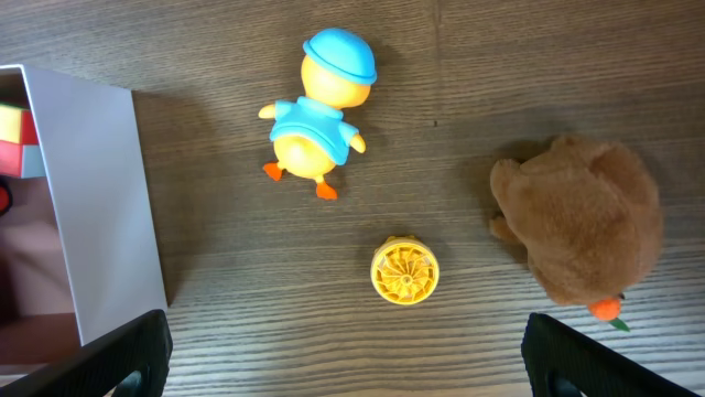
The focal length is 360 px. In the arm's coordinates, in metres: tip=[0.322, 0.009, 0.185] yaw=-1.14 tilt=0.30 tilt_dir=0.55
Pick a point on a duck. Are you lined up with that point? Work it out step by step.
Duck: at (314, 138)
Spot straight below the gripper: (359, 209)
Gap right in the picture ≈ -0.030 m
Gap up in the picture ≈ 0.054 m
Picture right, in the arm's axes = (cos(yaw), sin(yaw)) = (cos(-1.14), sin(-1.14)) = (0.418, -0.909)
Picture up, in the arm's axes = (-sin(yaw), cos(yaw)) = (0.909, 0.418)
Move = gap right × picture right + gap up × picture up = -0.030 × (0.418, -0.909) + 0.054 × (0.909, 0.418) = (0.037, 0.050) m
Goal = tip + move = (0.322, 0.009) + (0.037, 0.050) = (0.359, 0.059) m
Length of the move = √(0.037² + 0.050²) = 0.062 m
Lined up (within 0.02 m)? 0.062 ≥ 0.02, so no
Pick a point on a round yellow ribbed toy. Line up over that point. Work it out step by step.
Round yellow ribbed toy: at (404, 264)
Spot straight below the gripper: (359, 209)
Gap right in the picture ≈ 0.034 m
Gap up in the picture ≈ -0.036 m
Picture right, in the arm's axes = (cos(yaw), sin(yaw)) = (cos(-1.14), sin(-1.14)) = (0.418, -0.909)
Picture up, in the arm's axes = (-sin(yaw), cos(yaw)) = (0.909, 0.418)
Move = gap right × picture right + gap up × picture up = 0.034 × (0.418, -0.909) + (-0.036) × (0.909, 0.418) = (-0.019, -0.046) m
Goal = tip + move = (0.322, 0.009) + (-0.019, -0.046) = (0.303, -0.037) m
Length of the move = √((-0.019)² + (-0.046)²) = 0.050 m
Lined up to begin with (within 0.02 m)? 0.050 ≥ 0.02, so no
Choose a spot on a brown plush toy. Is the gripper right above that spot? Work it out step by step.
Brown plush toy: at (576, 196)
Spot straight below the gripper: (359, 209)
Gap right in the picture ≈ 0.123 m
Gap up in the picture ≈ 0.022 m
Picture right, in the arm's axes = (cos(yaw), sin(yaw)) = (cos(-1.14), sin(-1.14)) = (0.418, -0.909)
Picture up, in the arm's axes = (-sin(yaw), cos(yaw)) = (0.909, 0.418)
Move = gap right × picture right + gap up × picture up = 0.123 × (0.418, -0.909) + 0.022 × (0.909, 0.418) = (0.071, -0.103) m
Goal = tip + move = (0.322, 0.009) + (0.071, -0.103) = (0.393, -0.094) m
Length of the move = √(0.071² + (-0.103)²) = 0.125 m
Lined up (within 0.02 m)? 0.125 ≥ 0.02, so no
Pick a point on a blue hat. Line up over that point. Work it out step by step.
Blue hat: at (336, 49)
Spot straight below the gripper: (359, 209)
Gap right in the picture ≈ -0.016 m
Gap up in the picture ≈ 0.112 m
Picture right, in the arm's axes = (cos(yaw), sin(yaw)) = (cos(-1.14), sin(-1.14)) = (0.418, -0.909)
Picture up, in the arm's axes = (-sin(yaw), cos(yaw)) = (0.909, 0.418)
Move = gap right × picture right + gap up × picture up = -0.016 × (0.418, -0.909) + 0.112 × (0.909, 0.418) = (0.095, 0.061) m
Goal = tip + move = (0.322, 0.009) + (0.095, 0.061) = (0.417, 0.070) m
Length of the move = √(0.095² + 0.061²) = 0.113 m
Lined up to begin with (within 0.02 m)? 0.113 ≥ 0.02, so no
